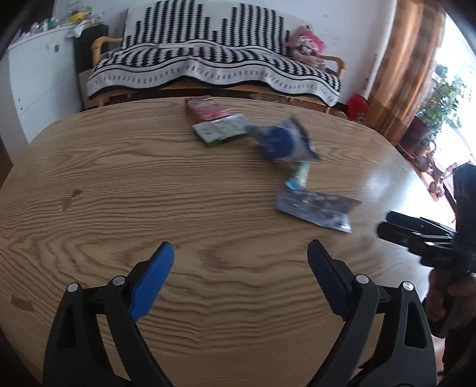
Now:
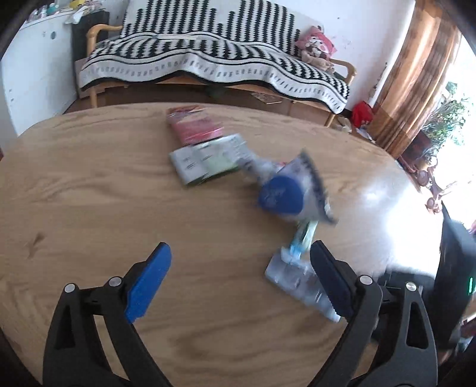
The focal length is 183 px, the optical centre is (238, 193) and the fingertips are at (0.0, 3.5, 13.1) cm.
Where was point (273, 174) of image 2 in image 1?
[271, 130]
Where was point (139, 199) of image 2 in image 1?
[170, 157]
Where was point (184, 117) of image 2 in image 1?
[200, 103]
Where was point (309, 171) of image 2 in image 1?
[298, 128]
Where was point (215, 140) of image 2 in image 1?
[225, 117]
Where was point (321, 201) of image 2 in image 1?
[308, 145]
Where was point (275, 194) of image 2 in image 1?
[273, 141]
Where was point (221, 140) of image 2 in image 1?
[229, 118]
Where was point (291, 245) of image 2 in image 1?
[291, 182]
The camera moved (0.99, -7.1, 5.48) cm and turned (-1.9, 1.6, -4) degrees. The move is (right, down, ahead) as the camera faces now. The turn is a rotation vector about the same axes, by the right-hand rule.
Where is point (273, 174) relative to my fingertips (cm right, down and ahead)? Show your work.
In image 1: (271, 130)
Lens distortion: too large to triangulate
Estimated depth ≈ 17.4 cm
Right of the camera = (x - centre x) · depth / focal length = (273 - 238) · 17.4 / 183 = 3.3 cm
Down from the camera = (y - centre y) · depth / focal length = (174 - 193) · 17.4 / 183 = -1.8 cm
From the fingertips = (right, down, depth) - fingertips = (3.3, -1.8, 17.4) - (0.0, 3.5, 13.1) = (3.3, -5.3, 4.3) cm
Would closing now pinch that exact spot? no
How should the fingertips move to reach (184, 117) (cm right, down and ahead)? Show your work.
In image 1: (200, 103)
Lens distortion: too large to triangulate
Estimated depth ≈ 24.2 cm
Right of the camera ≈ -7.9 cm
Down from the camera ≈ -11.0 cm
From the fingertips = (right, down, depth) - fingertips = (-7.9, -11.0, 24.2) - (0.0, 3.5, 13.1) = (-7.9, -14.5, 11.1) cm
Would closing now pinch that exact spot? no
